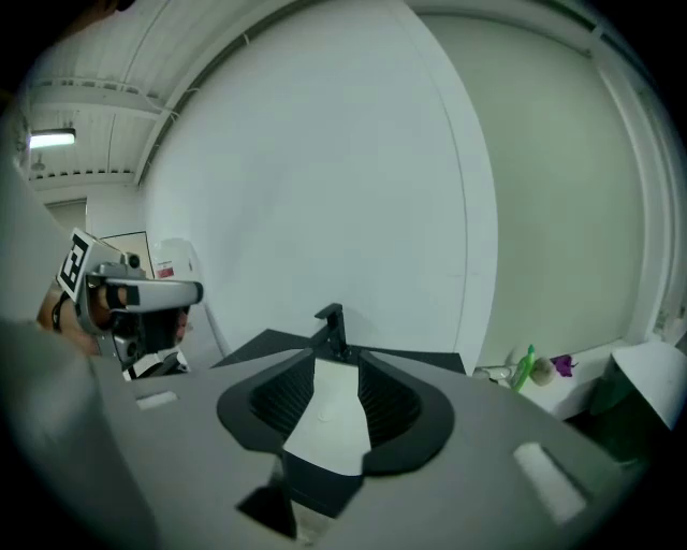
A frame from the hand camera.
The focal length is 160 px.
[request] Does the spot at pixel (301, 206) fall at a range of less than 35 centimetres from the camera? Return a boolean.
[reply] False
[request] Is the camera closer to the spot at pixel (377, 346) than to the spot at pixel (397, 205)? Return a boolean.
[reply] False
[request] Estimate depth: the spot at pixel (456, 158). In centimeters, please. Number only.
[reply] 33.1
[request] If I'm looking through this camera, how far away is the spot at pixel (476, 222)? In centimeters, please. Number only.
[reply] 35.1
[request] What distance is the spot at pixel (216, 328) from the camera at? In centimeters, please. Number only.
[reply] 99.8
